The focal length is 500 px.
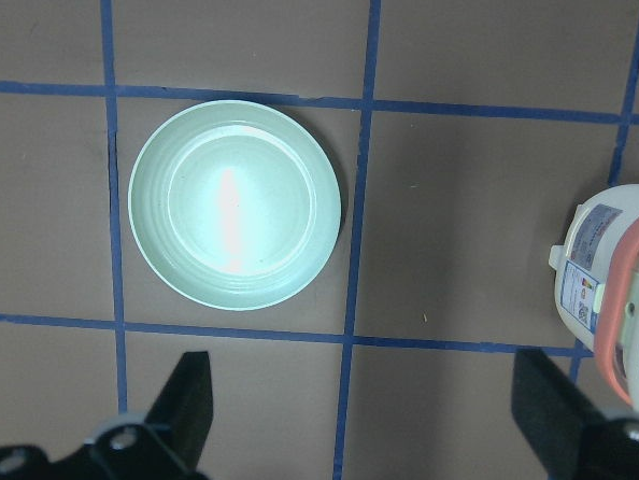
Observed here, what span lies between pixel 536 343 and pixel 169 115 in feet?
1.416

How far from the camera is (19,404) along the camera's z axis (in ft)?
1.756

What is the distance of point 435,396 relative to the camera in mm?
524

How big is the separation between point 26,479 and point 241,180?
15.97 inches

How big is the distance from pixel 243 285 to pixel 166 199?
0.373 feet

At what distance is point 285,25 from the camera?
46.3 centimetres

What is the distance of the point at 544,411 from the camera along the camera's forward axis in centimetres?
12.6

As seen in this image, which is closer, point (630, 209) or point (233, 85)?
point (630, 209)

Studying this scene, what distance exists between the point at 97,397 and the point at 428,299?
0.366m

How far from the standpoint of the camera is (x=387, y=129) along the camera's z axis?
478mm

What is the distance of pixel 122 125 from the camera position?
48.2 cm

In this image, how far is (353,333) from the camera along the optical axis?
0.514 m

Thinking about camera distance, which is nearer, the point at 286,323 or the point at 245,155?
the point at 245,155

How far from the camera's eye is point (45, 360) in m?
0.526

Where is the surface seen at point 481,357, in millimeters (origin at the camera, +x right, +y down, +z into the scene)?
(167, 122, 516)

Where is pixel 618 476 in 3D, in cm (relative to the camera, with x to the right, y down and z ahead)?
(5.9, 4.7, 9.8)

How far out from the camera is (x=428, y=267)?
0.500 metres

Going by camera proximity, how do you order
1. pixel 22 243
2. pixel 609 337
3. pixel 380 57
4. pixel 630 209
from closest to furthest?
pixel 609 337, pixel 630 209, pixel 380 57, pixel 22 243

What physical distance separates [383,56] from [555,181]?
0.671ft

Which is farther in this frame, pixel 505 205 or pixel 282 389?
pixel 282 389

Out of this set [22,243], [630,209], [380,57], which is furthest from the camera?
[22,243]

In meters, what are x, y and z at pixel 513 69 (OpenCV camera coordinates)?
(0.181, -0.159, 0.467)

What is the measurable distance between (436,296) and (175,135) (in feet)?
0.987
